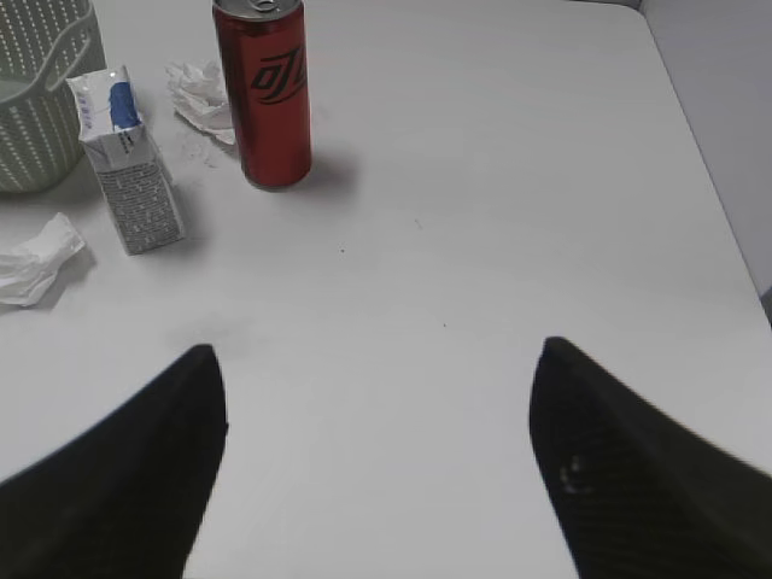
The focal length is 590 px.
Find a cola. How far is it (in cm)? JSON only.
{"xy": [263, 92], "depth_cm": 40.7}
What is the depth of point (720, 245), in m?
0.453
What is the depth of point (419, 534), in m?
0.323
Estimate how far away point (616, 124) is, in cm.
53.7
